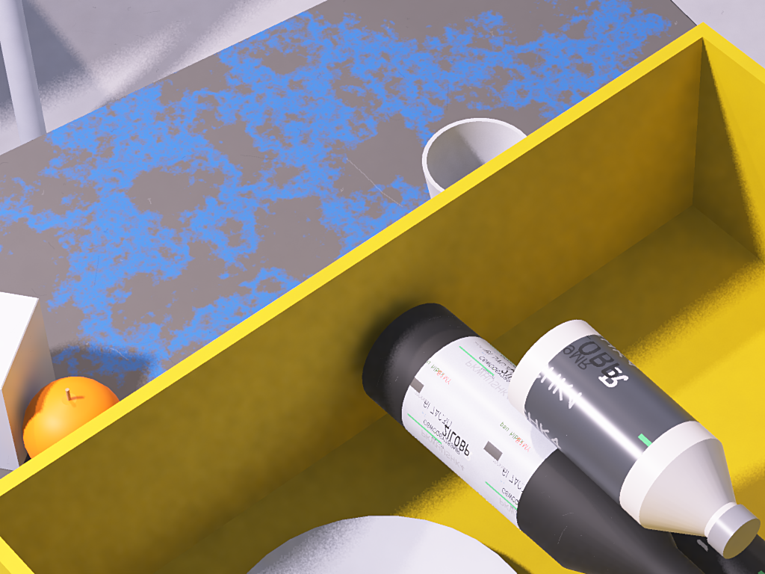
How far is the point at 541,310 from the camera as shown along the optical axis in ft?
6.526

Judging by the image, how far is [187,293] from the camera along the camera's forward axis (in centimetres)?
201.6

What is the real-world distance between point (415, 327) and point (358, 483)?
0.123 meters

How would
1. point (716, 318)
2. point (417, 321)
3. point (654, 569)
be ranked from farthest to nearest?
point (716, 318) > point (417, 321) > point (654, 569)

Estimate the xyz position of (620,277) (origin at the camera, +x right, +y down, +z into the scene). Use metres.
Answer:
(0.164, -0.006, 2.005)

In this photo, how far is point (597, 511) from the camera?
1.742m

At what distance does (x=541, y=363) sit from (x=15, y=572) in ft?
1.090

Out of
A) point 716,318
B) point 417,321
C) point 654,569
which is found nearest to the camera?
point 654,569

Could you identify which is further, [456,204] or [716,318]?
[716,318]

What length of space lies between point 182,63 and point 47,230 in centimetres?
107.9

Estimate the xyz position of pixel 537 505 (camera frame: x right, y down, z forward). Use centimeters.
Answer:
(9.4, 13.2, 176.1)

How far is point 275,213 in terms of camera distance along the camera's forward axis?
2.060m

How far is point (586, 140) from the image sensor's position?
1898 millimetres

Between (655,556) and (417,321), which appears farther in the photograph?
(417,321)

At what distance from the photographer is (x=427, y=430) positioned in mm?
1823

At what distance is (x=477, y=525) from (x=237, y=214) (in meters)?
0.321

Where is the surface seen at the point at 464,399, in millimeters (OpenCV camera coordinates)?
(51, 70, 1805)

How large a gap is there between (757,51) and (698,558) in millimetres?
1395

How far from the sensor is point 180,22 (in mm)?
3159

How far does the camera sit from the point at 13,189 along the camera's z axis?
6.839 feet

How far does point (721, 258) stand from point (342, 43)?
345 mm

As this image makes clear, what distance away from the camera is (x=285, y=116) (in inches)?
83.47
